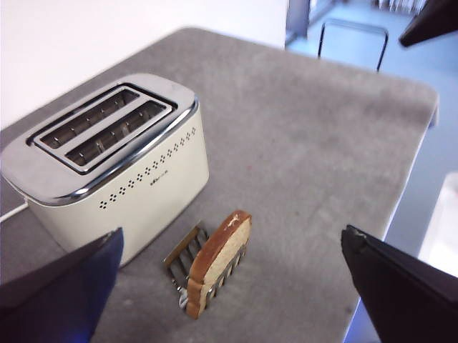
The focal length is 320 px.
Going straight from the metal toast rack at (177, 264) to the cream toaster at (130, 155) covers 0.187 meters.
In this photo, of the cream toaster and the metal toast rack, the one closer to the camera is the cream toaster.
